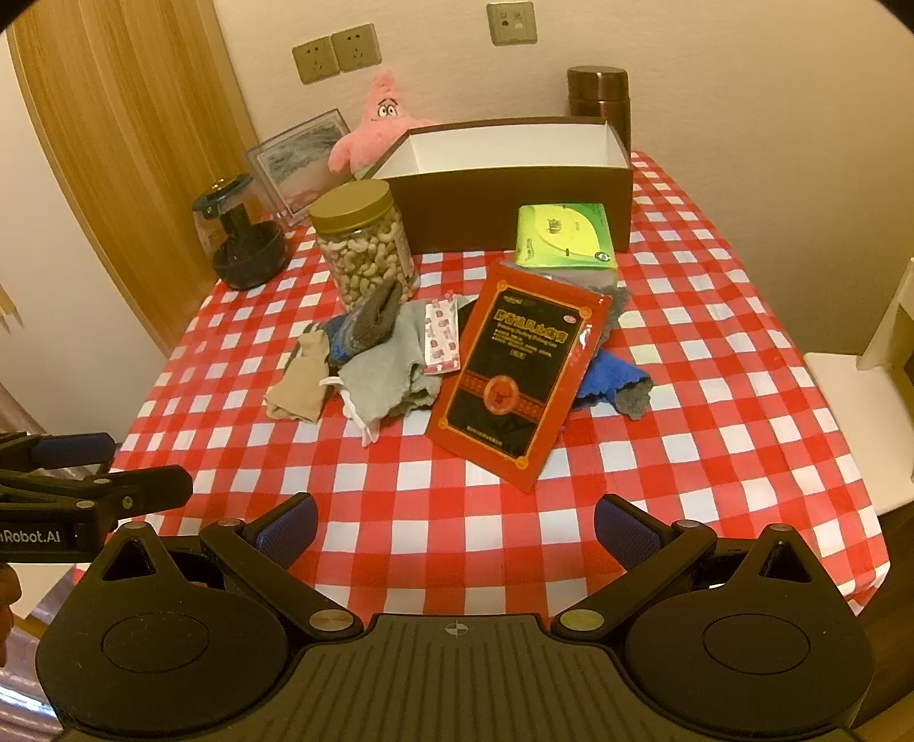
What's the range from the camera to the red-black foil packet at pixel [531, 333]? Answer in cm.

32.9 cm

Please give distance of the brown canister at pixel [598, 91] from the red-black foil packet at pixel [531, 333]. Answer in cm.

55.4 cm

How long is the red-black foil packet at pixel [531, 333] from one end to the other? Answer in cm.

15.9 cm

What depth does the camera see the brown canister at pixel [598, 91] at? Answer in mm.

564 mm

